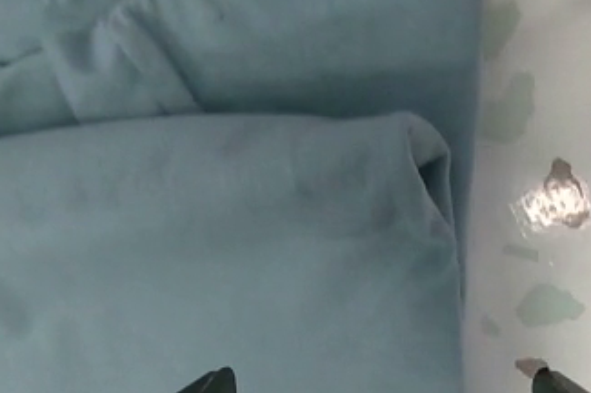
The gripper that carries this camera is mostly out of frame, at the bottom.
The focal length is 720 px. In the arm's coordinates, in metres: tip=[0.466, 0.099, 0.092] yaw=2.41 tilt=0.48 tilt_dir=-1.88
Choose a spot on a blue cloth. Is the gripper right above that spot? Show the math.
Blue cloth: at (8, 295)
Where the gripper would land: (418, 303)
Error right in the image: about -0.131 m
Error up in the image: about -0.013 m
Image right, in the arm's axes = (cos(yaw), sin(yaw)) = (cos(2.41), sin(2.41)) = (-0.744, 0.668)
Image up, in the arm's axes = (-sin(yaw), cos(yaw)) = (-0.668, -0.744)
Move = error right * image right + error up * image up = -0.131 * (-0.744, 0.668) + (-0.013) * (-0.668, -0.744) = (0.106, -0.078) m
Target = tip + move = (0.466, 0.099) + (0.106, -0.078) = (0.572, 0.021) m
Length of the move = sqrt(0.106^2 + (-0.078)^2) = 0.132 m
Lined up (within 0.02 m)? 0.132 >= 0.02, so no
